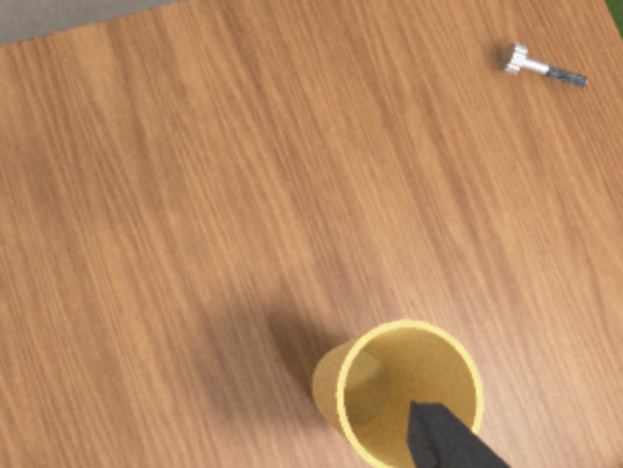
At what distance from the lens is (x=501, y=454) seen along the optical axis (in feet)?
1.257

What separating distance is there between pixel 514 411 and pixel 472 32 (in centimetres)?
24.0

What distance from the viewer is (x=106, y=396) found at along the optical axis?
33.4 cm

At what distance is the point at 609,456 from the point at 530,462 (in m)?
0.051

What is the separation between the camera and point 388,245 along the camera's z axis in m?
0.389

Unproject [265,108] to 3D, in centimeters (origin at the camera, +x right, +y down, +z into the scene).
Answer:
(-2.8, -7.6, 38.5)

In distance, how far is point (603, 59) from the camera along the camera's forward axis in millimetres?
451

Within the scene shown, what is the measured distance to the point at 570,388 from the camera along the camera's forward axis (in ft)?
1.316

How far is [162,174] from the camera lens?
0.363m

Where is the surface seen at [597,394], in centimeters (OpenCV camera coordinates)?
(17.0, 9.6, 40.5)

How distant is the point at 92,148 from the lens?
355 millimetres

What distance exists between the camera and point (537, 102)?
432 millimetres
